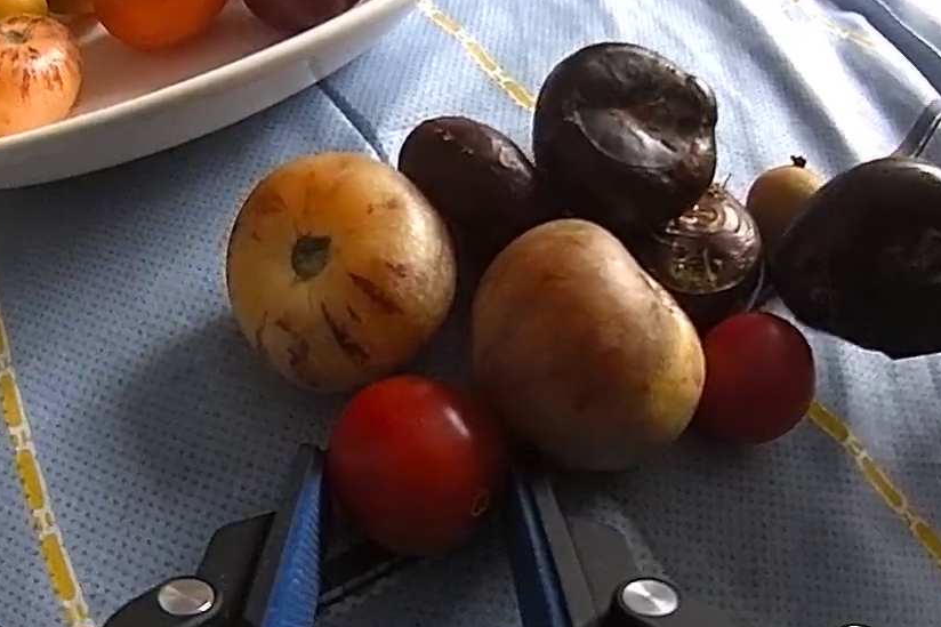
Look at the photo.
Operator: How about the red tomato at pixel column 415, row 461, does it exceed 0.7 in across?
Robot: Yes.
